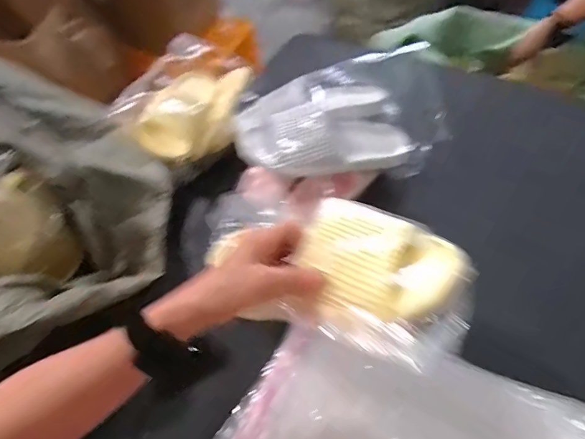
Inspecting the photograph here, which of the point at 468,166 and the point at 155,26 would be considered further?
the point at 155,26

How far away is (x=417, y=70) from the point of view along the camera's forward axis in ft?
2.514

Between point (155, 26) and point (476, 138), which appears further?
point (155, 26)

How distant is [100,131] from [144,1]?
0.933 meters

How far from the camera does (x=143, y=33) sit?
1.464 metres

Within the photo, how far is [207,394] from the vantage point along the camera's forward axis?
0.548 metres

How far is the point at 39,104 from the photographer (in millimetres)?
630

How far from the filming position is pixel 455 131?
2.408ft

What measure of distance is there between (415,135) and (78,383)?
61.9cm

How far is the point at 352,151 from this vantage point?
0.682 meters

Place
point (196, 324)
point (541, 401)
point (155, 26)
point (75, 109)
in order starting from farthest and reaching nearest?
point (155, 26), point (75, 109), point (541, 401), point (196, 324)

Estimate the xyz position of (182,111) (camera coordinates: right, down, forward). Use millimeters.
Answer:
(-183, -178, 705)

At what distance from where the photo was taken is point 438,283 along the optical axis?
341 millimetres

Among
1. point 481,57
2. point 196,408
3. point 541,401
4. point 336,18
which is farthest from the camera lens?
point 336,18

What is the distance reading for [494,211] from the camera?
723 millimetres

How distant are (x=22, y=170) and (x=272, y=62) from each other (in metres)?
0.742

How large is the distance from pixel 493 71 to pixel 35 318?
1.376 metres

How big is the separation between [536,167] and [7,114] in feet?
2.616

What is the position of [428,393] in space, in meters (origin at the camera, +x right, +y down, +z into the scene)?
(0.173, 0.221, 0.516)

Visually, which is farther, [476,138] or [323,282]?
[476,138]

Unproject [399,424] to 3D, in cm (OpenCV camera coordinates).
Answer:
(13.4, 25.7, 50.9)

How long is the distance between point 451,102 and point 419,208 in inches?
7.96

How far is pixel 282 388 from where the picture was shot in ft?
1.735
